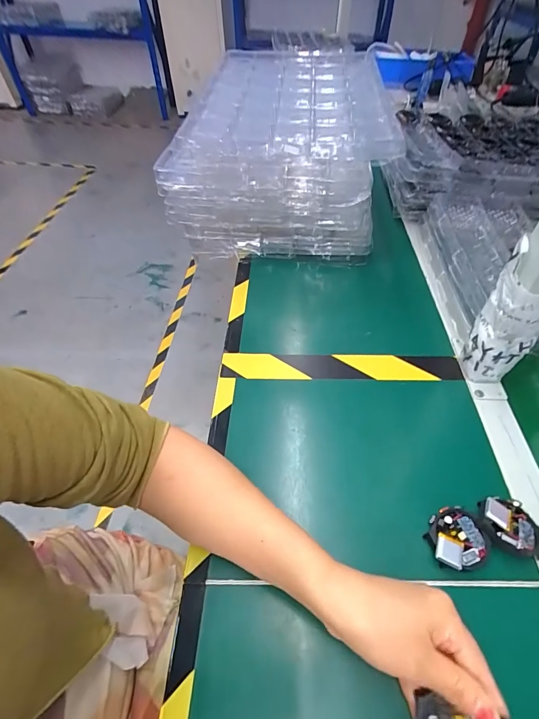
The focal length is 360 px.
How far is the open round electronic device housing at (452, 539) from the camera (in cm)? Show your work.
Edge pixels: (425, 538), (488, 538)
Actual size ≈ 5.4 cm
Size in the image = 488 − 425 = 63 px
Depth = focal length × actual size / size in the image = 360 × 5.4 / 63 = 30.9 cm
